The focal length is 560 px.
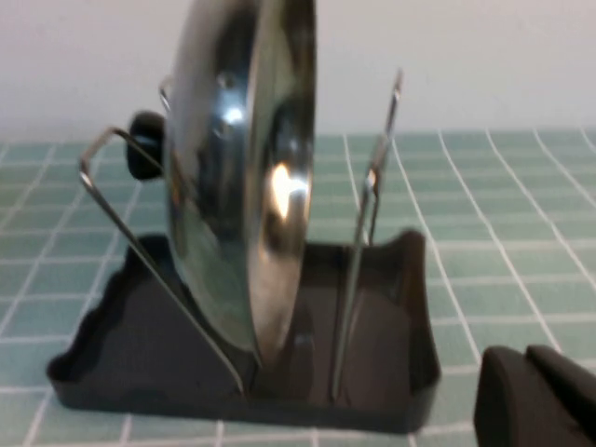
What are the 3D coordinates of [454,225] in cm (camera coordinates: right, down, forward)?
(12.5, -0.8, 44.7)

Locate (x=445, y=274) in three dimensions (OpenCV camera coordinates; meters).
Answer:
(0.105, 0.027, 0.398)

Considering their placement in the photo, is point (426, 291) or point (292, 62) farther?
point (426, 291)

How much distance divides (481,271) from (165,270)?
0.223m

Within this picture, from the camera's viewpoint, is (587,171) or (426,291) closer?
(426,291)

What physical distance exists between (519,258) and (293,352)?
18.7 cm

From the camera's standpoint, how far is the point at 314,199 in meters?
0.482

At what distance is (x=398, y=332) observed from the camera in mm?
349

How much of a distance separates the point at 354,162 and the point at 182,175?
1.198 feet

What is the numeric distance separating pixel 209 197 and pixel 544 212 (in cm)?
36.1

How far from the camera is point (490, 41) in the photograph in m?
0.528

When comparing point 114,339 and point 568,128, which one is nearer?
point 114,339

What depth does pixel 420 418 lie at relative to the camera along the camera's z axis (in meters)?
0.291

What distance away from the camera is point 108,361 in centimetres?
33.2

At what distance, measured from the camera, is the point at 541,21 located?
0.518 m

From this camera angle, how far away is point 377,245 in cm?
39.2

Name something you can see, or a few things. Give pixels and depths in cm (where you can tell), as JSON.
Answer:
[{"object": "lid", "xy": [247, 186], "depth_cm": 17.8}, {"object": "wire prongs", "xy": [358, 242]}]

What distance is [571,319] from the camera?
1.182ft
